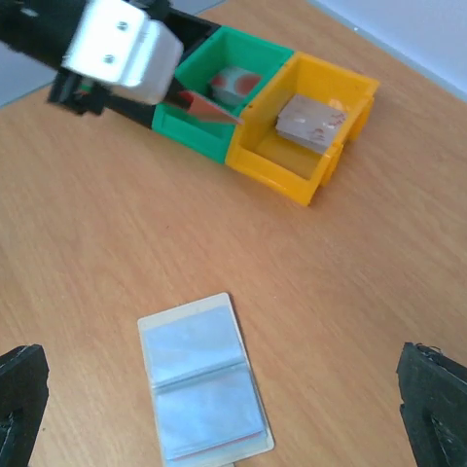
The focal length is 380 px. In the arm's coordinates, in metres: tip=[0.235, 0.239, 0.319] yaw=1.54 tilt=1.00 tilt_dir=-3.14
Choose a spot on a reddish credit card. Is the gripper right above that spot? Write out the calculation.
Reddish credit card: at (203, 106)
Where the gripper would land: (240, 437)
Gap right in the image ≈ -0.022 m
Gap up in the image ≈ 0.239 m
Image right, in the arm's axes = (cos(yaw), sin(yaw)) = (cos(1.54), sin(1.54)) = (0.031, 1.000)
Image up, in the arm's axes = (-sin(yaw), cos(yaw)) = (-1.000, 0.031)
Move = gap right × image right + gap up × image up = -0.022 × (0.031, 1.000) + 0.239 × (-1.000, 0.031) = (-0.240, -0.015) m
New position = tip + move = (0.235, 0.239) + (-0.240, -0.015) = (-0.005, 0.224) m
Length of the move = √((-0.240)² + (-0.015)²) = 0.240 m
Lined up (within 0.02 m)? 0.240 ≥ 0.02, so no
